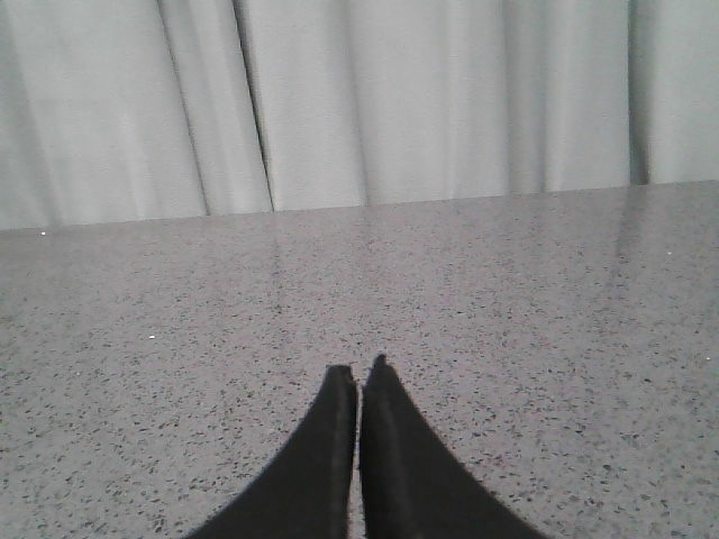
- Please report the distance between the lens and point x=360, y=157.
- 24.0 inches
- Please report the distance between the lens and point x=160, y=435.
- 10.5 inches
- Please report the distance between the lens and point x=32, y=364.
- 13.3 inches
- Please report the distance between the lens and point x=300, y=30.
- 21.6 inches
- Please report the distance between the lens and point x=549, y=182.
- 24.1 inches
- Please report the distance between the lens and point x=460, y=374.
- 11.7 inches
